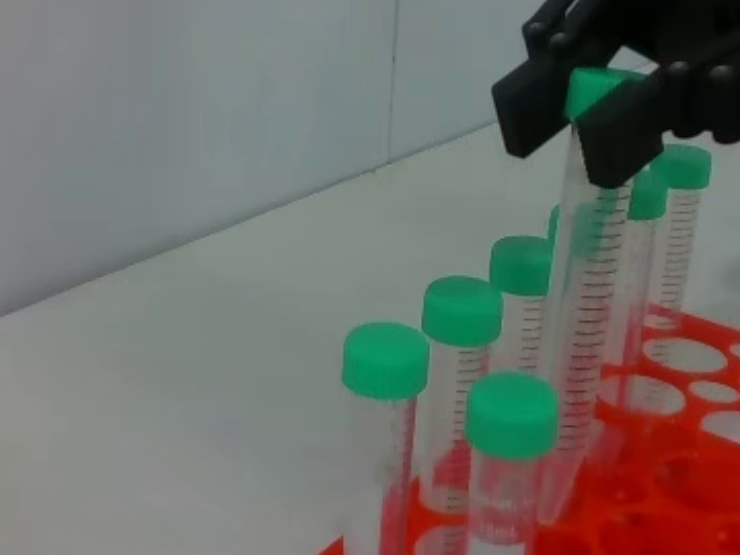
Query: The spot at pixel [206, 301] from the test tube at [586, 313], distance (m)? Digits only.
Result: 0.274
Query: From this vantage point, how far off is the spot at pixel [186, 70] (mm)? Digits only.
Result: 602
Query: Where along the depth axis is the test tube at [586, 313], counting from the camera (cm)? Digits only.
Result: 34.0
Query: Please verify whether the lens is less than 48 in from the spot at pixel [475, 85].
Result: Yes
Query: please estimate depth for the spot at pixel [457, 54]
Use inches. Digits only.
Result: 30.2
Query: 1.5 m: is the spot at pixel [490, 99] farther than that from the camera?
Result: No
